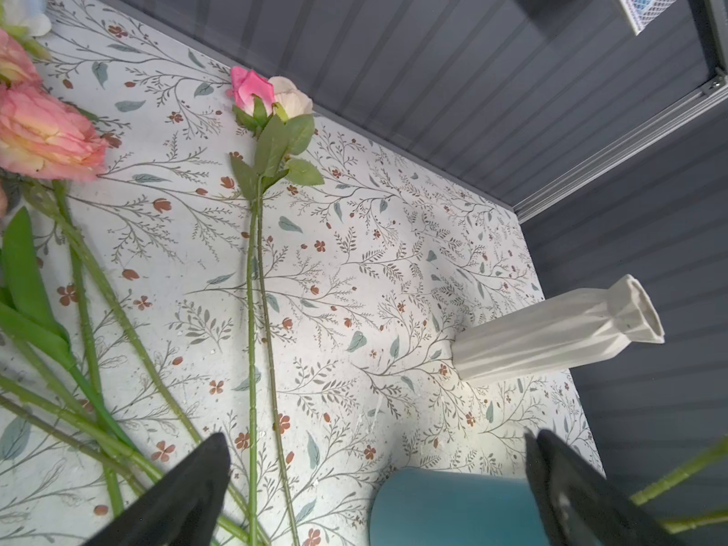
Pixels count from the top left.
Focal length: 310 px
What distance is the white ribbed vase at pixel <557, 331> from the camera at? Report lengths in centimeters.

34.3 centimeters

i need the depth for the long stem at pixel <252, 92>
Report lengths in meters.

0.368 meters

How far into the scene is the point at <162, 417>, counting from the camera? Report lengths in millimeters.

253 millimeters

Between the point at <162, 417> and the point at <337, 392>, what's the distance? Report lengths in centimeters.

16.0 centimeters

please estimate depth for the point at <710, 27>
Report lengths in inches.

18.3 inches

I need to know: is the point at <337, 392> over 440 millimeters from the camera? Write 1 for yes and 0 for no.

0

